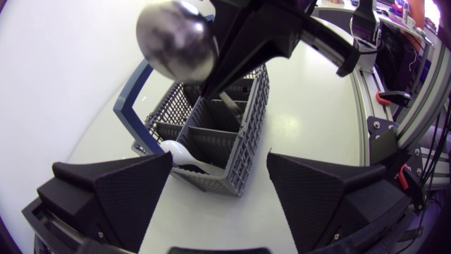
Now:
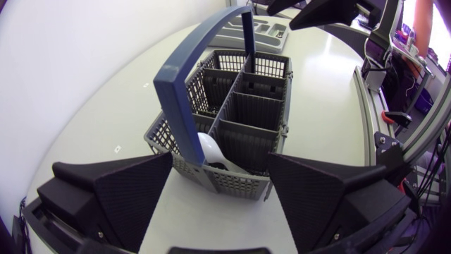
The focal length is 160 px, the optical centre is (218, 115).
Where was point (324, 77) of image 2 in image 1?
[313, 65]
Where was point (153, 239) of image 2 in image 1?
[153, 236]
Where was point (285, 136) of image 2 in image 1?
[240, 137]
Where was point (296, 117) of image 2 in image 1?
[281, 111]
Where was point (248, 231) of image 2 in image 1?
[234, 226]
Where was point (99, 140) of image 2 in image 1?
[107, 154]
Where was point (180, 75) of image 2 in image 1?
[127, 103]
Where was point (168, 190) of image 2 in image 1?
[164, 192]
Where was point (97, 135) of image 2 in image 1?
[104, 150]
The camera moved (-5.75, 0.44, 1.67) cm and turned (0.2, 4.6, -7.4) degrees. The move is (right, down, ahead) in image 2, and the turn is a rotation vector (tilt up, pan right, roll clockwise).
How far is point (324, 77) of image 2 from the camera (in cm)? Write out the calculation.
Same point in image 1: (313, 65)
Lens distortion: too large to triangulate
Depth ≈ 38.3 cm
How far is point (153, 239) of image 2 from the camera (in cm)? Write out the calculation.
Same point in image 1: (153, 236)
Lens distortion: too large to triangulate
Depth ≈ 18.3 cm
